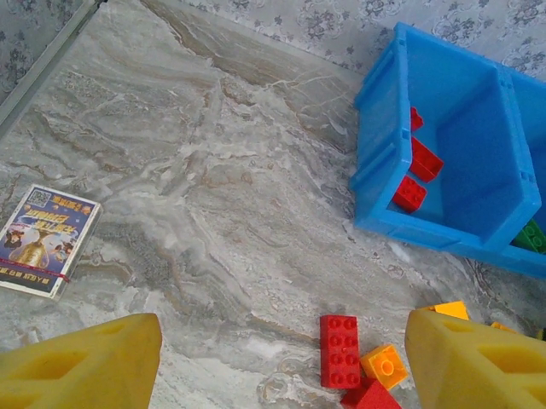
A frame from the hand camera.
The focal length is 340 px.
### Assume the gripper stays where it is. Does the red lego seen at 339,365 need to move right to align with it? (yes/no)
No.

### In the photo, which way is away from the red lego seen at 339,365 for the gripper, vertically speaking?
Up.

### Quick one: left or right to back the gripper off from the orange brick seen at 381,364?
Left.

